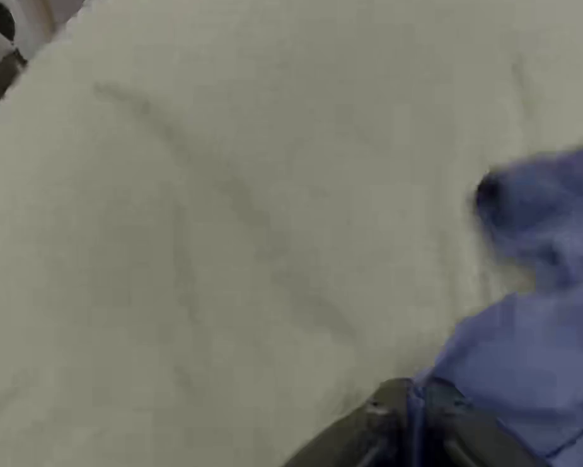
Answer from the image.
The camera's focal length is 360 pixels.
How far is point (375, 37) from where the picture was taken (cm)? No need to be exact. Roughly 28 centimeters from the viewpoint.
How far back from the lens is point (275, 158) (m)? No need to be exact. 0.23 meters.
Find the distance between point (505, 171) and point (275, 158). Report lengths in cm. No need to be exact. It comes to 14 centimeters.
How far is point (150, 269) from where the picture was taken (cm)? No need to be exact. I'd estimate 21 centimeters.
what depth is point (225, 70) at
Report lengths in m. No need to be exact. Approximately 0.30 meters.
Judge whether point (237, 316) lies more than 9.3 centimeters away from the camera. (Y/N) Y
